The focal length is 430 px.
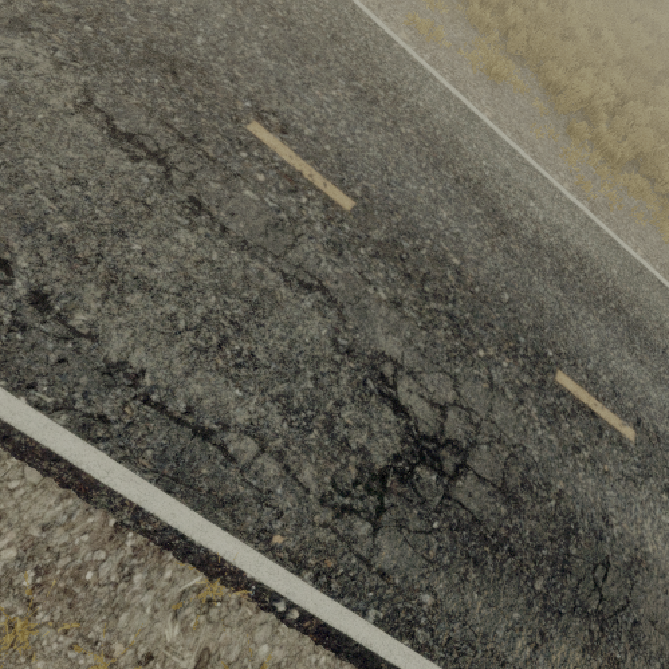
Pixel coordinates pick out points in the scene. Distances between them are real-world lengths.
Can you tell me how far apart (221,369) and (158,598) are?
1837mm

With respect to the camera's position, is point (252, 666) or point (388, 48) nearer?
point (252, 666)

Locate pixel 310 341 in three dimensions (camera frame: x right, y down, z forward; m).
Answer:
(-0.23, 0.06, 4.43)

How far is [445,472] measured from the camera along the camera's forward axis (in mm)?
4547

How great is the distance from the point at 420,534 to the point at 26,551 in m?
3.23

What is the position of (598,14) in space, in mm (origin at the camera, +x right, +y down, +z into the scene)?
(6913, -8380, 10396)

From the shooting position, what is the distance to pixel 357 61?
6135mm

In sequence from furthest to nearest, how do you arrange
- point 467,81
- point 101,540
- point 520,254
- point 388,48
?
point 467,81
point 388,48
point 520,254
point 101,540

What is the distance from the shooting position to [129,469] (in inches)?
142

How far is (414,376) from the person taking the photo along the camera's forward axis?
4.75 m

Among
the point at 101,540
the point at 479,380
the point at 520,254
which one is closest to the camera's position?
the point at 101,540

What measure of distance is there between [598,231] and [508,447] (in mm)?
4733

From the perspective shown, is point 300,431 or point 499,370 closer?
point 300,431

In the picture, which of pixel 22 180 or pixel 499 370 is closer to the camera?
pixel 22 180

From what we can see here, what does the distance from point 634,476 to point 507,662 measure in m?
2.95

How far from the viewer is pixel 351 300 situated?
4744 mm

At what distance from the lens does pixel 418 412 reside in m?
4.63

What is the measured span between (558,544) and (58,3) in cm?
795

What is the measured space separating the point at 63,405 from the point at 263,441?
5.26 feet

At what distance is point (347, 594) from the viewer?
3903 millimetres

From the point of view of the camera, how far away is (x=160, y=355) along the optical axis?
390cm

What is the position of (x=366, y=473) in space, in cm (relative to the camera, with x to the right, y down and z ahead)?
(33, 136, 425)

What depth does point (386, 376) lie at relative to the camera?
462cm
